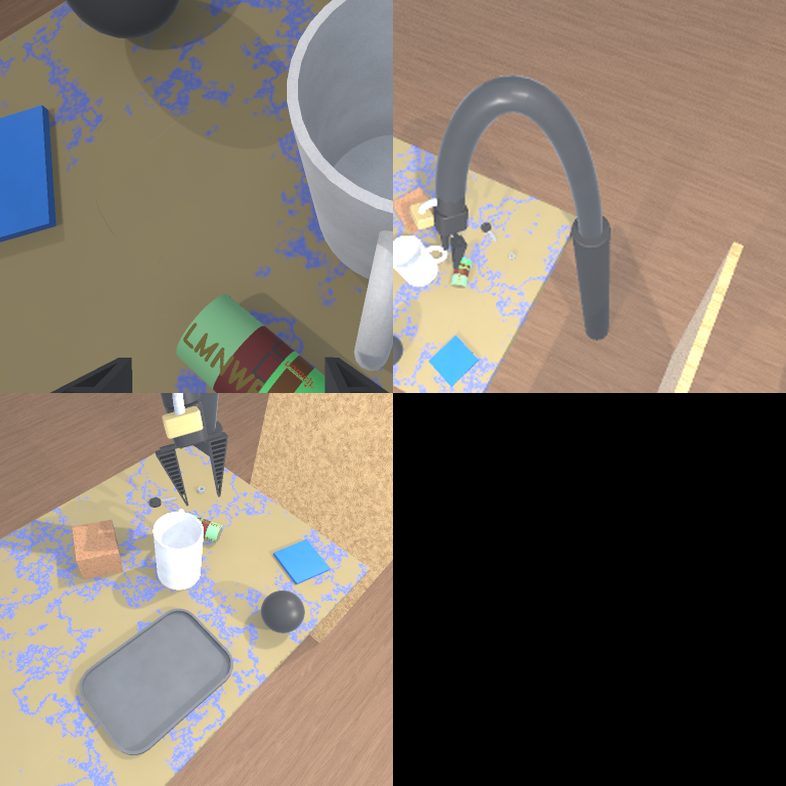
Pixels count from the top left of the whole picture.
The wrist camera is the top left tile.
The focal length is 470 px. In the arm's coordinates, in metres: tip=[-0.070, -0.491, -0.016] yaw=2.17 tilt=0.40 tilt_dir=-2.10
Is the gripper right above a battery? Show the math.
Battery: at (254, 370)
Spot straight below the gripper: (266, 371)
Error right in the image: about -0.004 m
Error up in the image: about 0.001 m
Image right, in the arm's axes = (cos(yaw), sin(yaw)) = (cos(2.17), sin(2.17)) = (-0.564, 0.826)
Image up, in the arm's axes = (-sin(yaw), cos(yaw)) = (-0.826, -0.564)
Move = error right * image right + error up * image up = -0.004 * (-0.564, 0.826) + 0.001 * (-0.826, -0.564) = (0.001, -0.004) m
Target = tip + move = (-0.070, -0.491) + (0.001, -0.004) = (-0.069, -0.495) m
Length of the move = sqrt(0.001^2 + (-0.004)^2) = 0.004 m
Lined up (within 0.02 m)? 0.004 < 0.02, so yes
